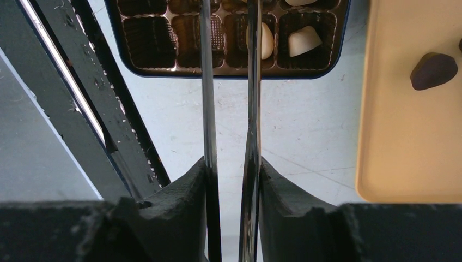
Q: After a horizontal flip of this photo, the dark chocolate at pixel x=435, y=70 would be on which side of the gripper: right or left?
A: left
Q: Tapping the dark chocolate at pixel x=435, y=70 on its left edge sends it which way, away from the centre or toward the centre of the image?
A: away from the centre
